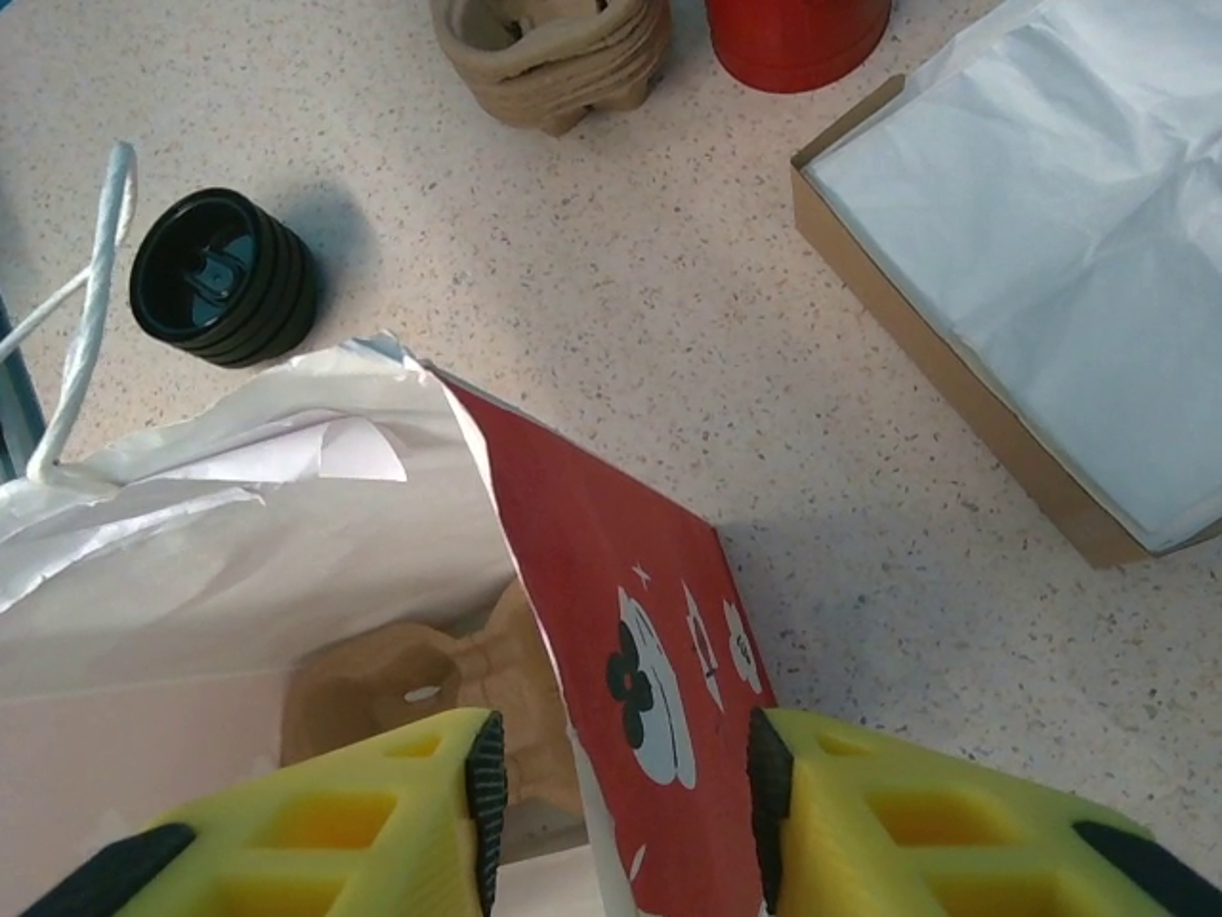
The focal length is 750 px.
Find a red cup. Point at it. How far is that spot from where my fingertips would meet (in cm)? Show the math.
Where the fingertips would meet: at (624, 744), depth ≈ 9.3 cm
Red cup: at (778, 46), depth ≈ 35.4 cm
Ahead = object depth - fingertip depth = 35.4 - 9.3 = 26.1 cm
Right of the fingertips ≈ 7.7 cm
Down from the fingertips ≈ -23.5 cm
Distance = √(ahead² + right² + down²) = √(26.1² + 7.7² + (-23.5)²) = 36.0 cm
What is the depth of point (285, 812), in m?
0.069
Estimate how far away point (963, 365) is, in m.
0.289
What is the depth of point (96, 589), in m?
0.172
